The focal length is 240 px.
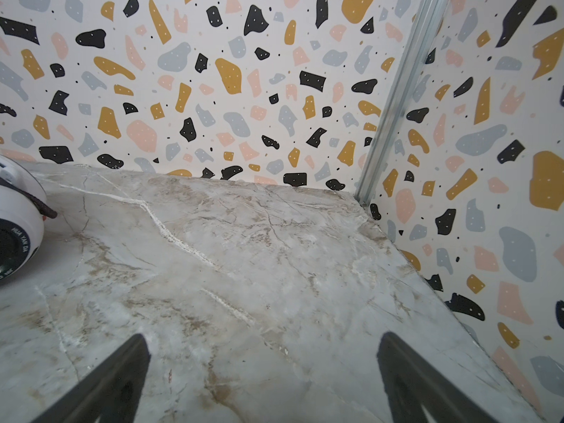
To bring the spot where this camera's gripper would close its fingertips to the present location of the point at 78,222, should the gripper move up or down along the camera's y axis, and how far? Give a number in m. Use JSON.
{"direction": "up", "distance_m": 0.036}

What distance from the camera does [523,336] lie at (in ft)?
0.972

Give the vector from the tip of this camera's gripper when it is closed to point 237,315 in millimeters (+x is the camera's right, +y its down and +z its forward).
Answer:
(-37, 48, 142)

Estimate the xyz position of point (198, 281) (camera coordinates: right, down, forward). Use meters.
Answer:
(-0.095, 0.073, 0.262)

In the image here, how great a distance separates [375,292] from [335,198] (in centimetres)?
24.4

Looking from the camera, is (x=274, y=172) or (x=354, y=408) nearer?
(x=354, y=408)

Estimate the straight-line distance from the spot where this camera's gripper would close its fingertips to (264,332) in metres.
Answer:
0.146

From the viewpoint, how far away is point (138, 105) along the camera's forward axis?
0.432 metres

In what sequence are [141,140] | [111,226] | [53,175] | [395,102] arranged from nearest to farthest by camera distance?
1. [111,226]
2. [53,175]
3. [141,140]
4. [395,102]

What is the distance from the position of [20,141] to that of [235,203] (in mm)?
438

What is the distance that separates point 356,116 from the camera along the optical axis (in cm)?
51.3

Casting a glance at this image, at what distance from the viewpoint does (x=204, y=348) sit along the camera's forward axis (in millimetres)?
203

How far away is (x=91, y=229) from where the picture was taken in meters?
0.294

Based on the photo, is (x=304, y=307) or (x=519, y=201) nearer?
(x=304, y=307)

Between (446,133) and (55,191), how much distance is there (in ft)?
2.075

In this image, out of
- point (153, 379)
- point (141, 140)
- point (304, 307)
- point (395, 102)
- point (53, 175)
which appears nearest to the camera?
point (153, 379)

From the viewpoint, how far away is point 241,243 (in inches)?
13.08

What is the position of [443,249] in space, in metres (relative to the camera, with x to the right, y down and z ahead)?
(0.254, 0.056, 0.400)

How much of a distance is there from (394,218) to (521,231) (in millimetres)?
207

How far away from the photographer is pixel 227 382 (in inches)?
7.33

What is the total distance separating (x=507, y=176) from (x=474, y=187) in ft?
0.131

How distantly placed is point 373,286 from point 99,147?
1.801 feet

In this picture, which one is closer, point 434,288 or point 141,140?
point 434,288

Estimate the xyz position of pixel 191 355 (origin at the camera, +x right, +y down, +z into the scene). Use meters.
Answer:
(-0.077, 0.113, 0.196)

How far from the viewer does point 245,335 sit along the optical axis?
0.725 feet

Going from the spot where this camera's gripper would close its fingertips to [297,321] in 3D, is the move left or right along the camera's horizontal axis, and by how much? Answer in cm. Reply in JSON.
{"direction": "right", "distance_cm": 2.3}

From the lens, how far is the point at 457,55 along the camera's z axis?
40.1 cm
